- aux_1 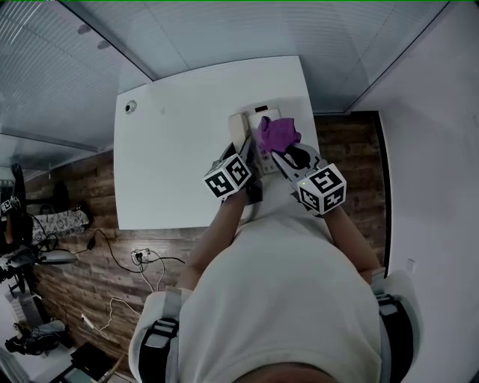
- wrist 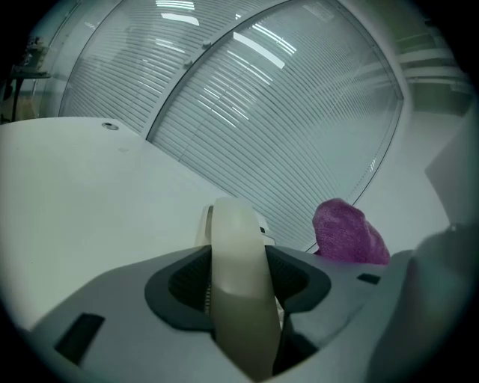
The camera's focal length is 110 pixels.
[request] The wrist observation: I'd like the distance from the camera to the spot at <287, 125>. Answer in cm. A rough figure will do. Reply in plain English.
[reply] It's about 39 cm away.
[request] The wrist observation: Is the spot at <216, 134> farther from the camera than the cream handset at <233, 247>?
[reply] yes
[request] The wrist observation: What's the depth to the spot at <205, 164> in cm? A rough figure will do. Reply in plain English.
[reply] That's 44 cm.
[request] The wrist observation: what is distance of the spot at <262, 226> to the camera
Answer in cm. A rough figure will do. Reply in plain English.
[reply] Roughly 45 cm from the viewpoint.
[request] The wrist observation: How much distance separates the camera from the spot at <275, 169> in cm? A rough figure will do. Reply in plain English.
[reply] The camera is 46 cm from the spot at <275, 169>.
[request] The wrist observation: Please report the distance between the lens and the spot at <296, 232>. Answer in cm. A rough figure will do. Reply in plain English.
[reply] Roughly 62 cm.
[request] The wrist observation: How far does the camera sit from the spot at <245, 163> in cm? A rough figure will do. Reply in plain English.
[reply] Depth: 45 cm.
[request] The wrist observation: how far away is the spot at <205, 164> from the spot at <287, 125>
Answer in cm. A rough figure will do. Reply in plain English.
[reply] 37 cm or so.
